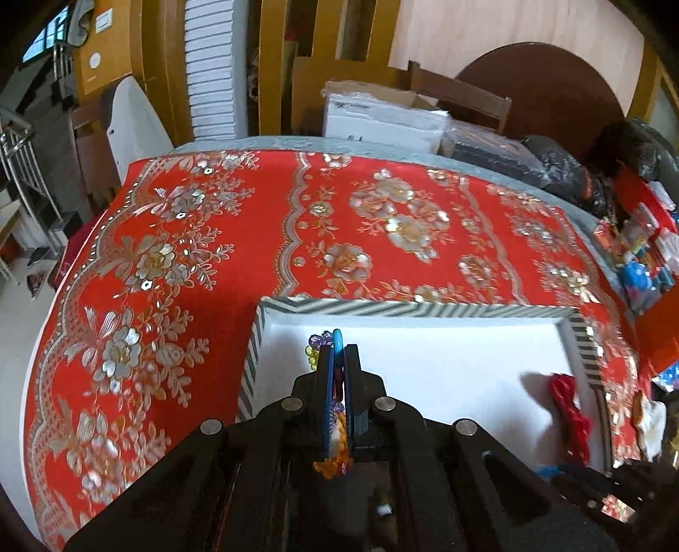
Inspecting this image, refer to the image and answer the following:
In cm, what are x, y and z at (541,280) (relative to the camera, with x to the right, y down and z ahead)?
(27.1, -0.6, 27.6)

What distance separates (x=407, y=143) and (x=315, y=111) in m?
0.416

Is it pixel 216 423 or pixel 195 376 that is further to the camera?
pixel 195 376

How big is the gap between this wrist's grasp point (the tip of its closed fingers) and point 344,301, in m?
0.053

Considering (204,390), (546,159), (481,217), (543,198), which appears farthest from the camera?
(546,159)

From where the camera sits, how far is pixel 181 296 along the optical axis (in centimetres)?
20.5

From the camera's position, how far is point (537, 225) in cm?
36.0

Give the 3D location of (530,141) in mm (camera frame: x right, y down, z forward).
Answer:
(584, -440, 548)

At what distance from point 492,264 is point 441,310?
0.476ft

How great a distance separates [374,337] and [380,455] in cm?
13.3

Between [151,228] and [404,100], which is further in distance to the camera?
[404,100]

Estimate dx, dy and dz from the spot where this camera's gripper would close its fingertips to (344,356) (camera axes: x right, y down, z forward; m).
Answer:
(0.002, -0.004, -0.018)

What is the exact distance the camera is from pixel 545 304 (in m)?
0.252

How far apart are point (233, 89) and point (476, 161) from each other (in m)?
0.818

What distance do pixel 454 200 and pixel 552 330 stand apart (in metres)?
0.230

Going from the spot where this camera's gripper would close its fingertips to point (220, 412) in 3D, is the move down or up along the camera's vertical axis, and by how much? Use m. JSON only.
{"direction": "down", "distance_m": 0.054}

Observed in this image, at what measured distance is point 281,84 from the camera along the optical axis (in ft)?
2.216

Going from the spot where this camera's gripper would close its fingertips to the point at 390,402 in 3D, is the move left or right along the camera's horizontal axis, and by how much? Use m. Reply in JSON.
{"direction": "right", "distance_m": 0.017}

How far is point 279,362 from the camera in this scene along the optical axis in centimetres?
17.9

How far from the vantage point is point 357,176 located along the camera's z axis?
34.8cm

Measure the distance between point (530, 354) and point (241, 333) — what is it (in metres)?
0.272

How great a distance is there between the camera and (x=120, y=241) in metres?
0.233

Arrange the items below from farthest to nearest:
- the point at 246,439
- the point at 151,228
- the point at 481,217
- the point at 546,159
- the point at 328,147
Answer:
the point at 546,159 → the point at 328,147 → the point at 481,217 → the point at 151,228 → the point at 246,439

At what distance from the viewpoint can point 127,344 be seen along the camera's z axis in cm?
16.8

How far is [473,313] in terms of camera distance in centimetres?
19.7

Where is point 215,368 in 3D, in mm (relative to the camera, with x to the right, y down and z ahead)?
(-93, 63, 174)

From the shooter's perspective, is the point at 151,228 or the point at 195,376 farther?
the point at 151,228
